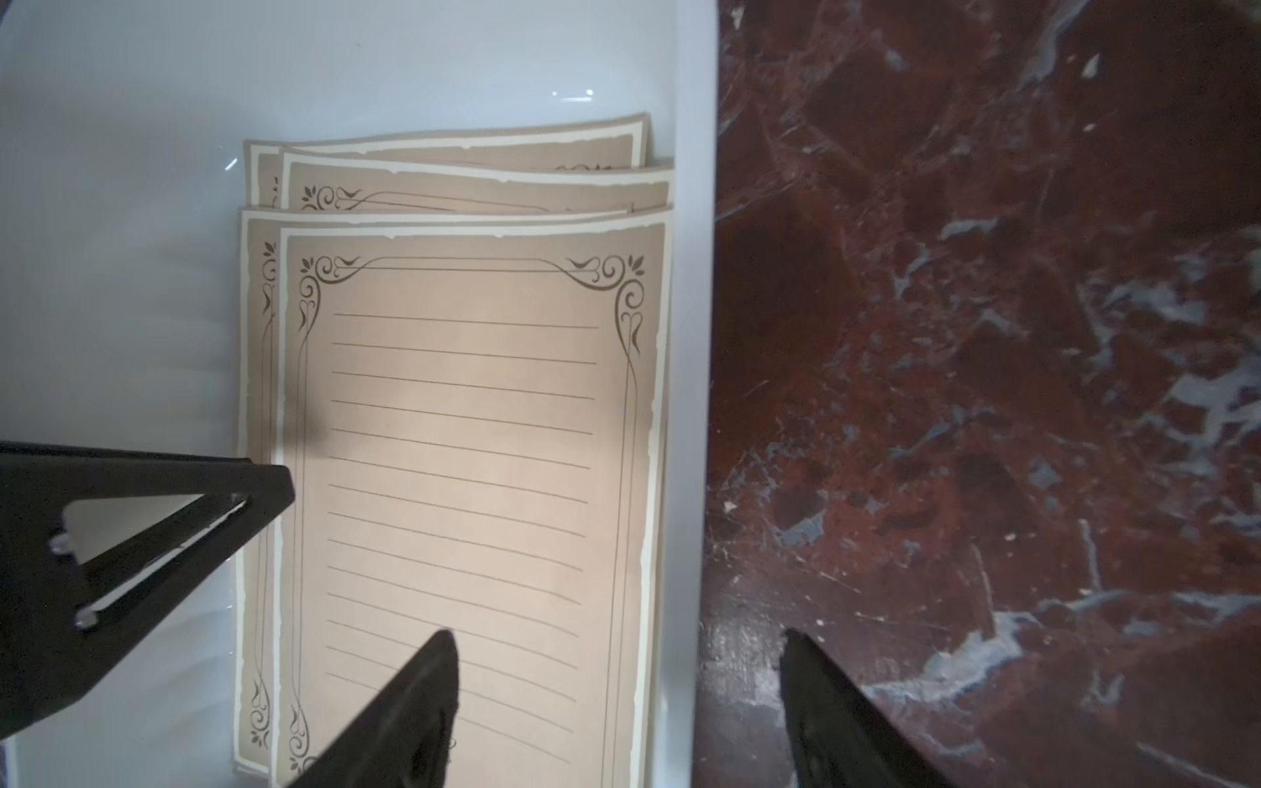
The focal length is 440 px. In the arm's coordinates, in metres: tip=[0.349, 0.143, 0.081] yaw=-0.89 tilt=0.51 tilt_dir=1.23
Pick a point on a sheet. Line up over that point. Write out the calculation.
Sheet: pixel (475, 354)
Spot straight below the gripper: (668, 547)
Error right in the image: about -0.078 m
Error up in the image: about 0.064 m
Image right, in the arm's axes = (cos(yaw), sin(yaw)) = (cos(-0.89), sin(-0.89)) = (0.629, -0.777)
Image up, in the arm's axes = (-sin(yaw), cos(yaw)) = (0.777, 0.629)
Move = error right * image right + error up * image up = -0.078 * (0.629, -0.777) + 0.064 * (0.777, 0.629) = (0.001, 0.101) m
Target = tip + move = (0.349, 0.143) + (0.001, 0.101) = (0.350, 0.244) m
Distance to move = sqrt(0.001^2 + 0.101^2) = 0.101 m
Lined up before moving (within 0.02 m)? 0.101 >= 0.02, so no
